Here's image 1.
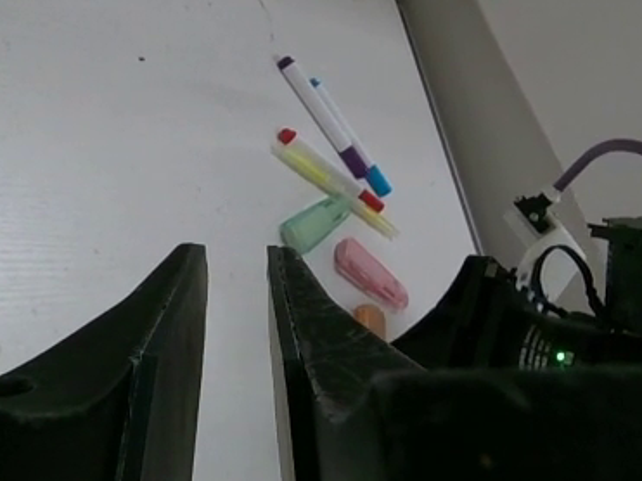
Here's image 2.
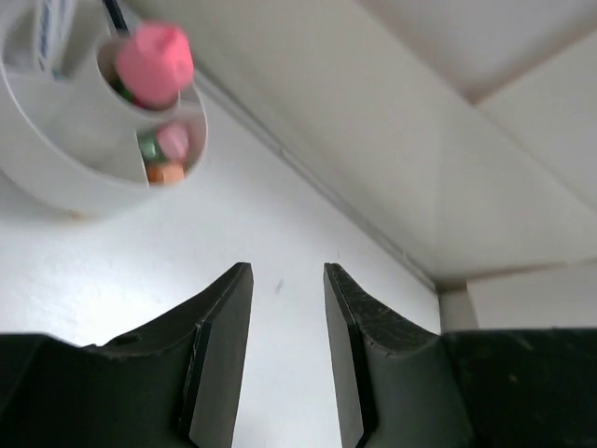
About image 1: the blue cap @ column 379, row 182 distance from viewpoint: 0.60 m
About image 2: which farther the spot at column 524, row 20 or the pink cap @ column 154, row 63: The spot at column 524, row 20
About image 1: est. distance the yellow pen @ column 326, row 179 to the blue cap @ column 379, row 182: 0.08 m
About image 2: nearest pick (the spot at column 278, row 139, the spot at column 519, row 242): The spot at column 278, row 139
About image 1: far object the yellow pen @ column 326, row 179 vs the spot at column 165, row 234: The yellow pen @ column 326, row 179
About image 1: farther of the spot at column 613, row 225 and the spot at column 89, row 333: The spot at column 613, row 225
